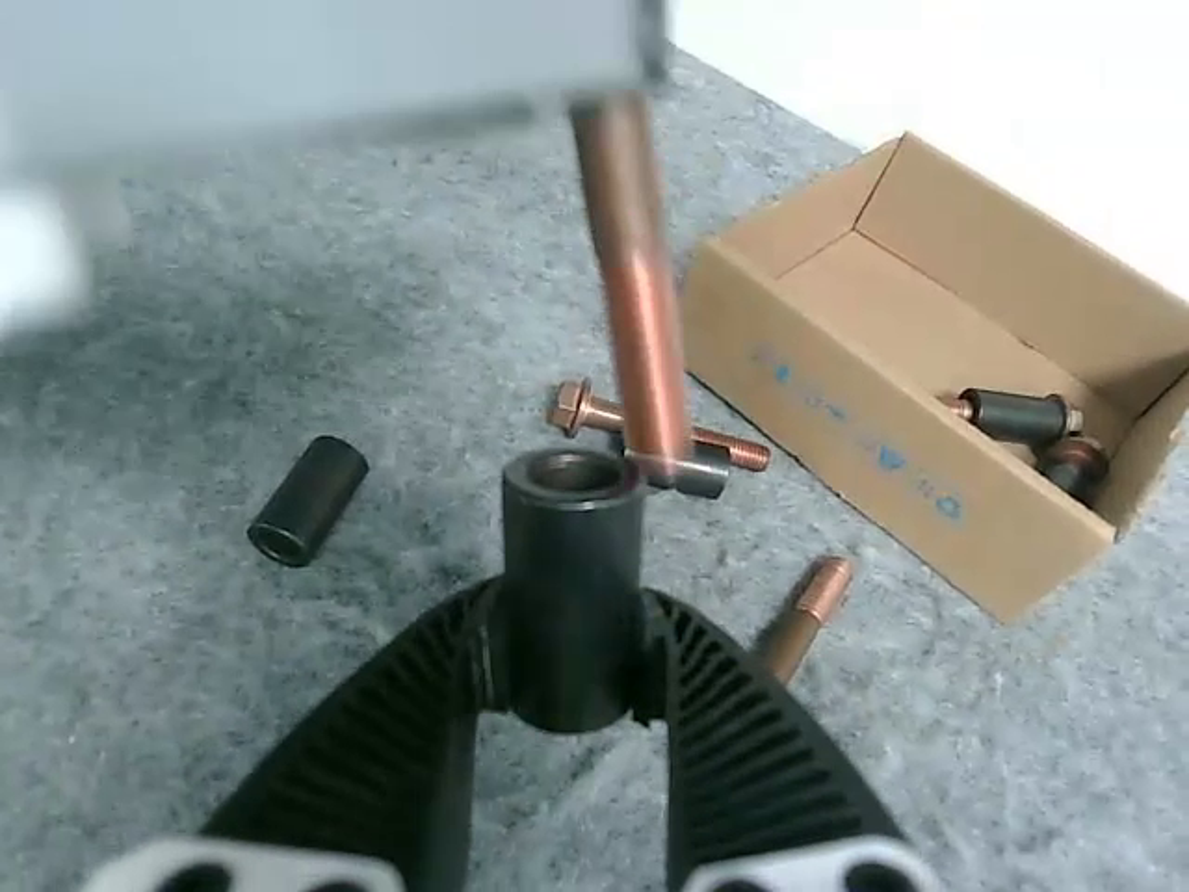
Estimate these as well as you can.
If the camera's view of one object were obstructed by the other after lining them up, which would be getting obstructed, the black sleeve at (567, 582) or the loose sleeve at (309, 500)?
The loose sleeve.
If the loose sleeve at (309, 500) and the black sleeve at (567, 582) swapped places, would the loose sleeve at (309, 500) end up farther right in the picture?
Yes.
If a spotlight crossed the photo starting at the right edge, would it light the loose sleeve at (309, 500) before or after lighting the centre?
After.
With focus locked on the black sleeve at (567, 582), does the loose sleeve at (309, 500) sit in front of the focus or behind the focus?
Behind the focus.
